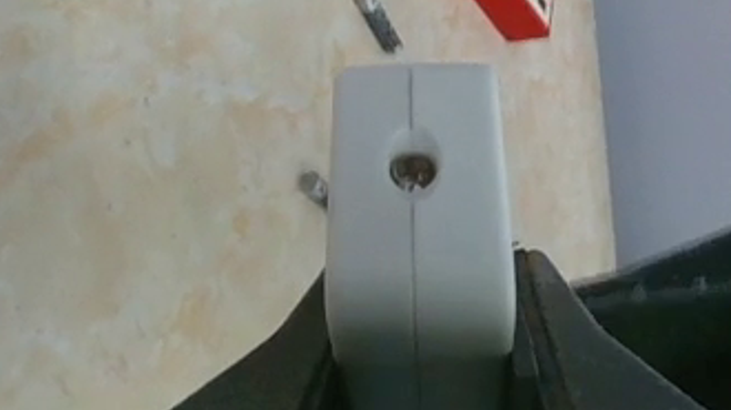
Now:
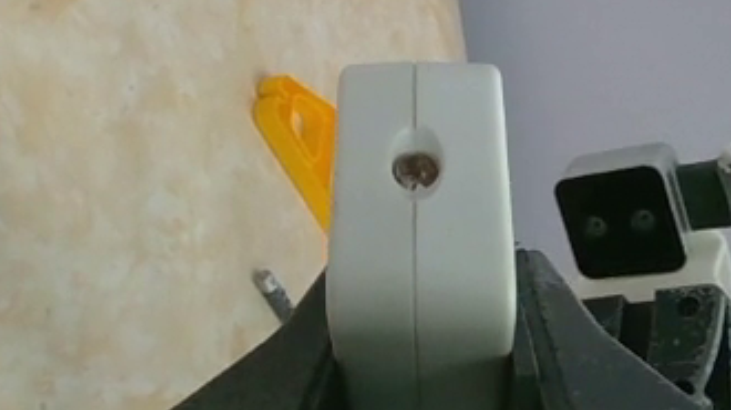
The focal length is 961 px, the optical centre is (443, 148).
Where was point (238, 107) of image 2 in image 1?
out of view
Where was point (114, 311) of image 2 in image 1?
[214, 11]
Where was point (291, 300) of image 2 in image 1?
[390, 23]
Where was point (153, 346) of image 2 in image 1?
[255, 53]
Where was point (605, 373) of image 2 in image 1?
on the gripper
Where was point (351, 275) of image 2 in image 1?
moved
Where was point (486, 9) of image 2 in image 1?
out of view
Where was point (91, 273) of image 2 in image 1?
out of view
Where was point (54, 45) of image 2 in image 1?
out of view
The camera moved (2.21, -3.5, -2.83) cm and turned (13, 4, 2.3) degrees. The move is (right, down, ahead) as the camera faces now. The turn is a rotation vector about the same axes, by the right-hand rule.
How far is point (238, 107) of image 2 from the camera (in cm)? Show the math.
Match in image 1: out of view, so can't triangulate
Depth by eye ≈ 55.9 cm
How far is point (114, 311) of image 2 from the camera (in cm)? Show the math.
Match in image 1: (214, 11)
Lens distortion: small
Corrected for the turn = (214, 11) rotated by (-13, -4, -2.3) degrees = (142, 240)
Disparity in y = 240 - 311 = -71 px
Pixels from centre = 240 - 148 = 92 px
Depth = (focal length · move down - pixels from centre · move ahead) / disparity = (961 · (-3.5) - 92 · (-2.83)) / (-71) = (-3363.5 - (-260.36)) / (-71) = -3103.14 / (-71) = 43.7 cm
